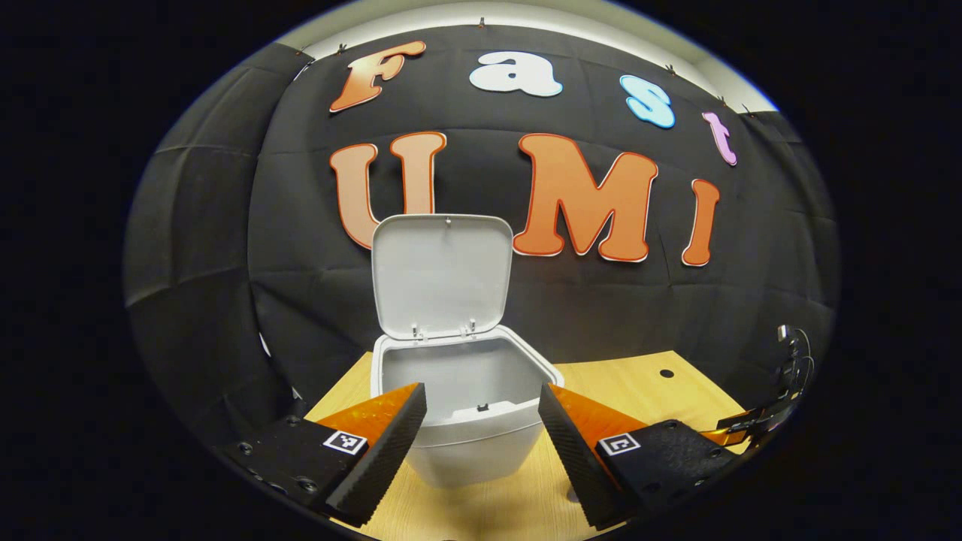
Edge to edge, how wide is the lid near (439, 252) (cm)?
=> Roughly 20.5 cm
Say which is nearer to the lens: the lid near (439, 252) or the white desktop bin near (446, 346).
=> The lid
